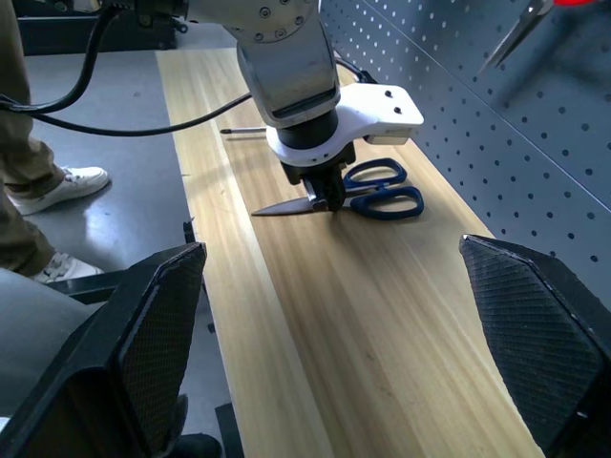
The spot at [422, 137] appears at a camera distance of 0.474 metres.
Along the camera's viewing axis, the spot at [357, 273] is 0.333 metres out.
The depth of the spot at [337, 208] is 0.363 metres.
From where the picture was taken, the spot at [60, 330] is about 0.302 metres away.
